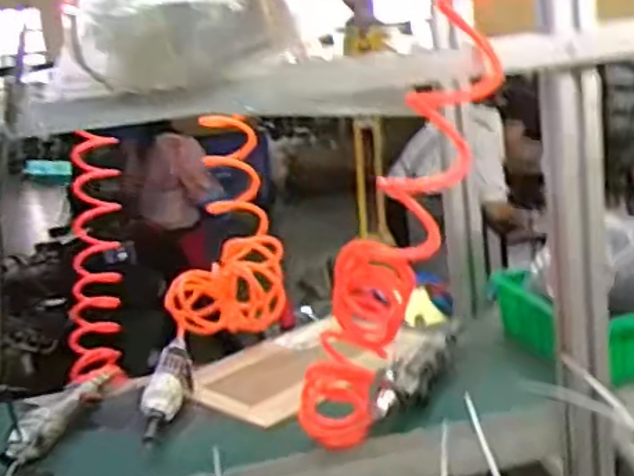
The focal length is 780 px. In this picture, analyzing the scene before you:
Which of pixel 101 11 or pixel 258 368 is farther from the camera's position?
pixel 258 368

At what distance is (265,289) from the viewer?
3.786 feet

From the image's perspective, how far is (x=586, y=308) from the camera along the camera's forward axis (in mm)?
761

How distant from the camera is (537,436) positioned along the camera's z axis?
0.807 m

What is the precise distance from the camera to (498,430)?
2.640 ft

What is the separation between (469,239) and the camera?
43.50 inches

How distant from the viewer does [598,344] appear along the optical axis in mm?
768

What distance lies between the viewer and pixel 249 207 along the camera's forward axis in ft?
4.135

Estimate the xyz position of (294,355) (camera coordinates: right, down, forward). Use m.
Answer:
(-0.031, 0.163, 1.080)

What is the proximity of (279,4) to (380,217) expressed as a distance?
57.1 centimetres

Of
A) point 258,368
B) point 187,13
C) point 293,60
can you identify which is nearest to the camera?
point 187,13

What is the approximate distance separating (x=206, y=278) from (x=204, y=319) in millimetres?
68

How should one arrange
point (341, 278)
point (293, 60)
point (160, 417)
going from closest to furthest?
point (293, 60) < point (341, 278) < point (160, 417)

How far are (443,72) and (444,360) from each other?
1.245 feet

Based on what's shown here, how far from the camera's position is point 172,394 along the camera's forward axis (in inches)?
35.34

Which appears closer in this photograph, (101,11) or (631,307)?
(101,11)

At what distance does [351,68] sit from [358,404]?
35.1cm

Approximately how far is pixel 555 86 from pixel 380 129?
44.7 centimetres

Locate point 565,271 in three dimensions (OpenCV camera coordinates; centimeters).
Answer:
(24.1, 3.2, 75.3)

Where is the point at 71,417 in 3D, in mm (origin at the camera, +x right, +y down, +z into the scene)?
(-283, 207, 906)

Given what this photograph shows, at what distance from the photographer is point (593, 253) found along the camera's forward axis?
75.1cm

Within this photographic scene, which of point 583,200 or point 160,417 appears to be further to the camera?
point 160,417

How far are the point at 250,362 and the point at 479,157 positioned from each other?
1.393 ft
